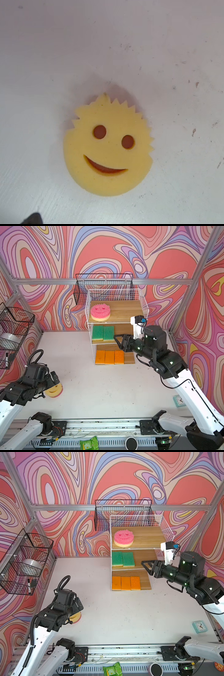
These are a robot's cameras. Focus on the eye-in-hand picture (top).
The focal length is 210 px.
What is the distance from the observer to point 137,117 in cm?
23.8

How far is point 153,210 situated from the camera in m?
0.264

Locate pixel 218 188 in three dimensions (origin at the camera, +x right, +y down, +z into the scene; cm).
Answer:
(14.8, 9.9, 26.8)

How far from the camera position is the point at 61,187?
265 mm

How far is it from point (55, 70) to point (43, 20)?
2.51 inches

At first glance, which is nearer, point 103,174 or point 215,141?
point 103,174

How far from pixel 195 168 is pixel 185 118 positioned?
0.065 meters

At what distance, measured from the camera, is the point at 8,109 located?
271 mm

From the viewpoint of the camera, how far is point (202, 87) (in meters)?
0.280

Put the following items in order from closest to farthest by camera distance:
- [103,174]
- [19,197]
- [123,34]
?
[103,174] < [19,197] < [123,34]

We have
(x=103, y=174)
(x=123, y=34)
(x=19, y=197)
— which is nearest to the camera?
(x=103, y=174)

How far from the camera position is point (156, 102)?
276mm

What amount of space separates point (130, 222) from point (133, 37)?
0.748 ft

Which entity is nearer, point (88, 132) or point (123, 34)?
point (88, 132)

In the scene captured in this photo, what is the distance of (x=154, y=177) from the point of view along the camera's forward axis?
268 millimetres

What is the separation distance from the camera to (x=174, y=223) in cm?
26.3

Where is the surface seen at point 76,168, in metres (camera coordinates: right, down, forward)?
(-0.036, 0.056, 0.229)

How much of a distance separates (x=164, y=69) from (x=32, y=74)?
0.171m

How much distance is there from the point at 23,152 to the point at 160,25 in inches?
9.29

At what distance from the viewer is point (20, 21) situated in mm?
281

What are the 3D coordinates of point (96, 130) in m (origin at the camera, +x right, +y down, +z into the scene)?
(-0.015, 0.019, 0.239)

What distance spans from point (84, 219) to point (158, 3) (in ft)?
0.943
